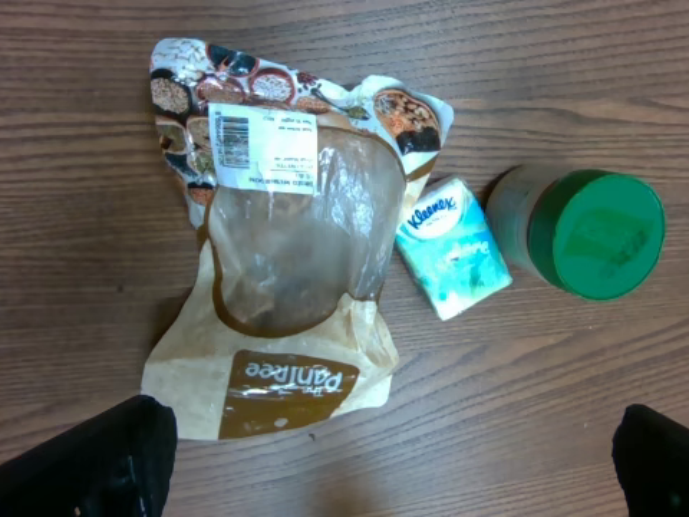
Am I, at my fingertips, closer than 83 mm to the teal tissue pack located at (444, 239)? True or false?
False.
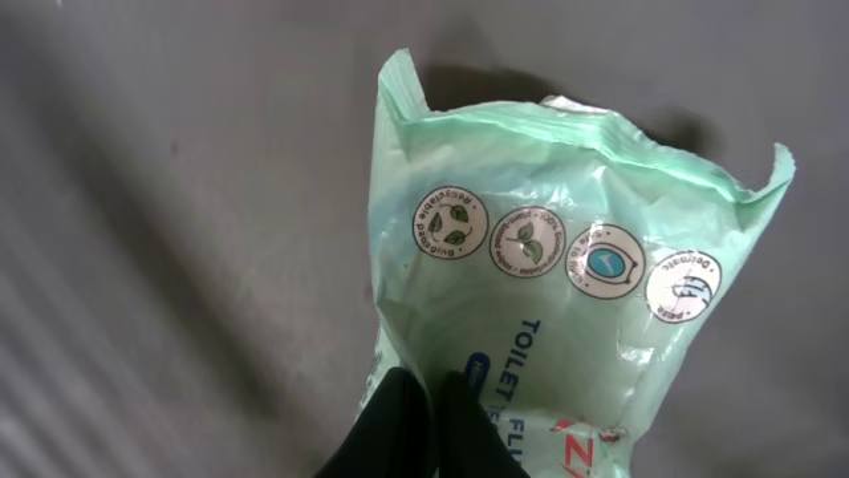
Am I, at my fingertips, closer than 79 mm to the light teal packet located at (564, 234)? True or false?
True.
